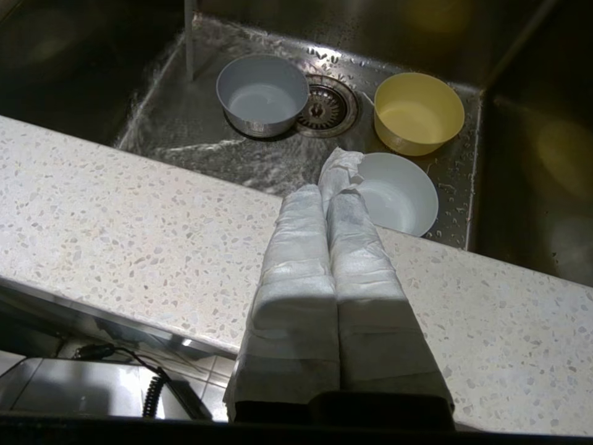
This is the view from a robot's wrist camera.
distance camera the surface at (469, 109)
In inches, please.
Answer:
22.9 inches or so.
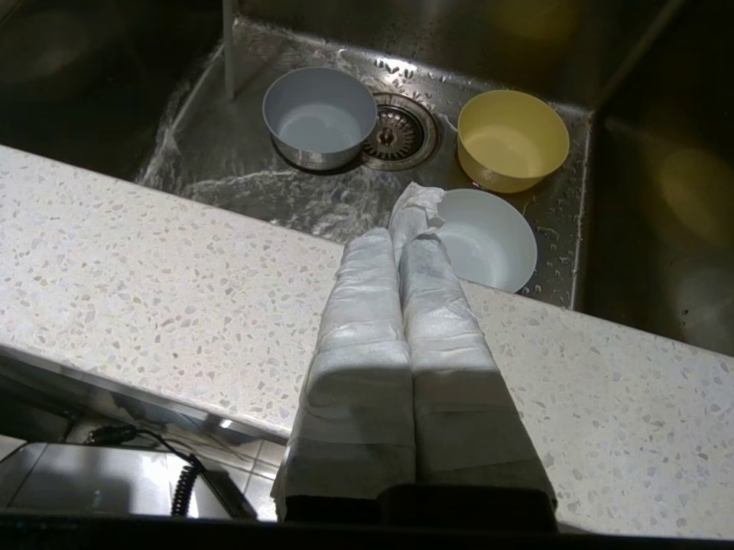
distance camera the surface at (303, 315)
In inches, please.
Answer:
9.0 inches or so.
